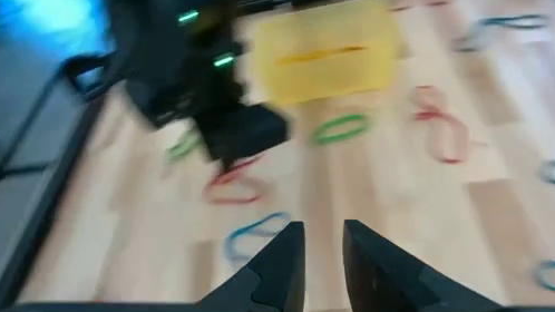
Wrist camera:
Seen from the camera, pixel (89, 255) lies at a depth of 41.5 cm.
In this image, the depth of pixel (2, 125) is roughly 222.8 cm.
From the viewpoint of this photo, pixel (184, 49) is 26.5 cm away.
